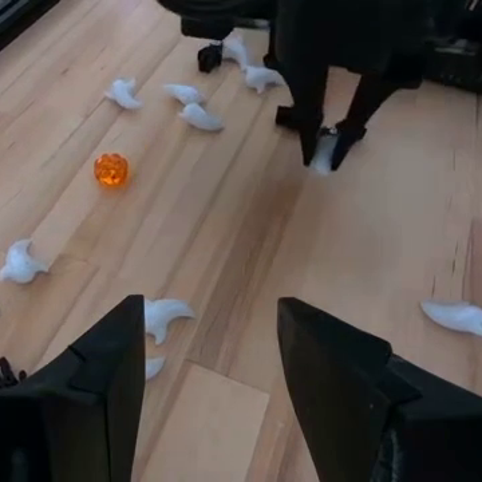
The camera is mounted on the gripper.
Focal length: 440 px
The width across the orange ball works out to 0.9 inches.
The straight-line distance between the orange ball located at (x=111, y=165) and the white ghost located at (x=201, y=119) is 3.1 inches.
